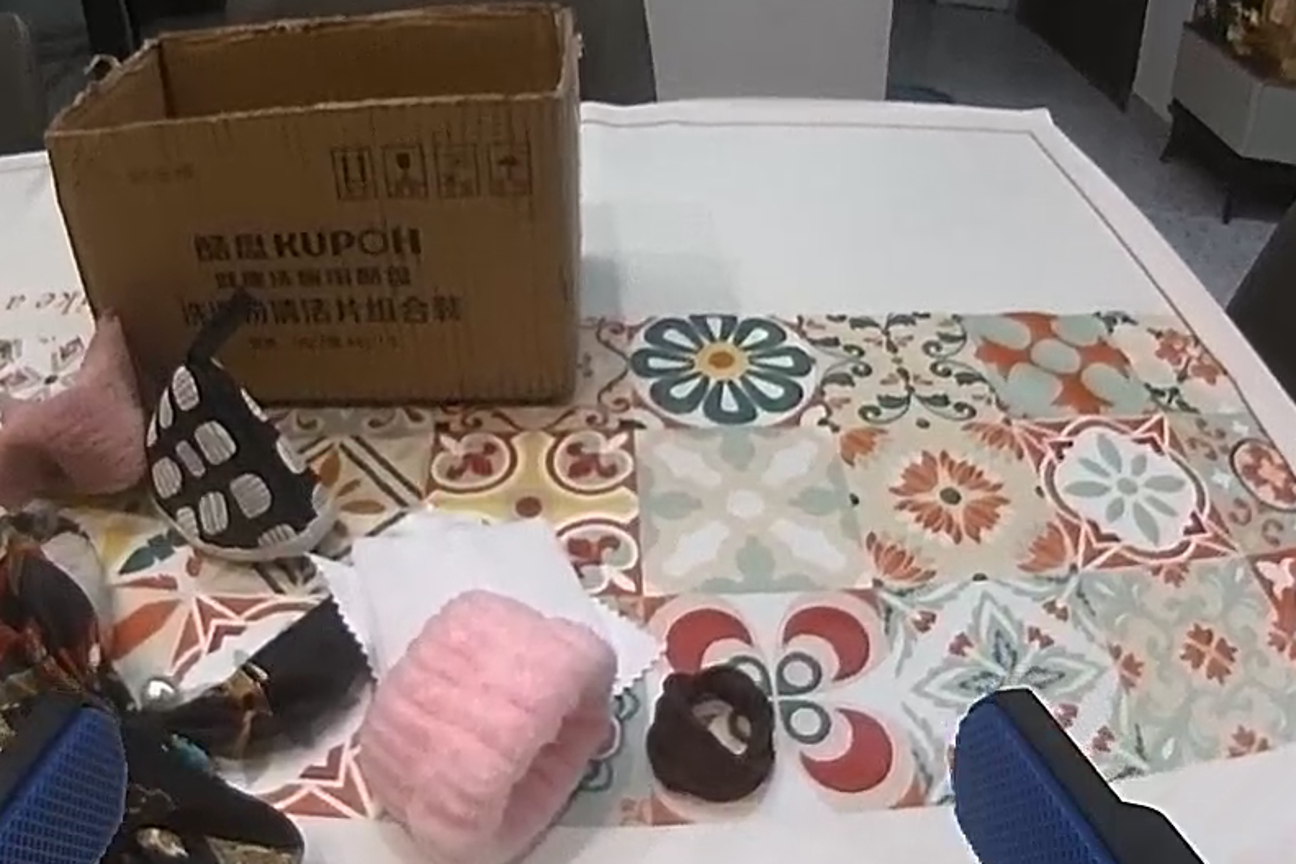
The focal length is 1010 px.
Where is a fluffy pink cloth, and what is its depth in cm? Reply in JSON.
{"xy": [490, 712], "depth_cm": 27.3}
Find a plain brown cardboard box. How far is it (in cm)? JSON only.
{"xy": [372, 174], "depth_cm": 39.9}
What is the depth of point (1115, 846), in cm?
7.6
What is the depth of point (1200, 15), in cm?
203.6
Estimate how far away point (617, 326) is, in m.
0.525
